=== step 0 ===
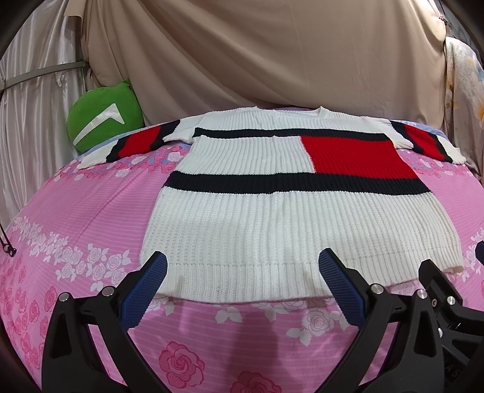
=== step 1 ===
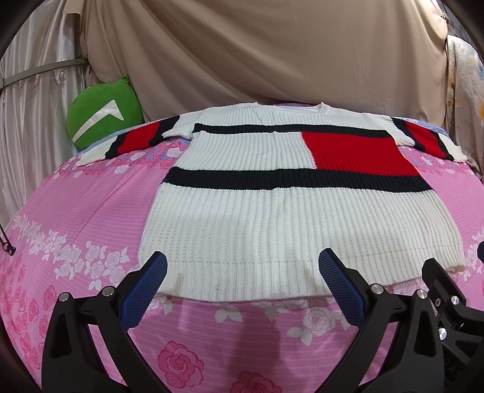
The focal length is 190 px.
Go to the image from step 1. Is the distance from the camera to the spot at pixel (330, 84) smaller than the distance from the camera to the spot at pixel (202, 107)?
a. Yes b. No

a

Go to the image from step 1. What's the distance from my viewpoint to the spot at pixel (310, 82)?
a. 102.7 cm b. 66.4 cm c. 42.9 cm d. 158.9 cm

c

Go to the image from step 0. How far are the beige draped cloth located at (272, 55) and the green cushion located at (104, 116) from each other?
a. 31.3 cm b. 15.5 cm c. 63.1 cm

c

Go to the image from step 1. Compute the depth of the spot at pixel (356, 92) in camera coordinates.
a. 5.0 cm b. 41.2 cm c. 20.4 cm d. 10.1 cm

b

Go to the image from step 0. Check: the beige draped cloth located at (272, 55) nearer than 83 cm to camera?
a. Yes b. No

a

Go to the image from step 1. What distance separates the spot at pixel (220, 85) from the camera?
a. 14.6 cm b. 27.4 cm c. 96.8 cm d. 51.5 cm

d

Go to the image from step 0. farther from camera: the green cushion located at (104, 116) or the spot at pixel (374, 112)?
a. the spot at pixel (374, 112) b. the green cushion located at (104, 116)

b

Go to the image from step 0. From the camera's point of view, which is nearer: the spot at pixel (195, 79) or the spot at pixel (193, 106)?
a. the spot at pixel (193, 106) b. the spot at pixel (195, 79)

b

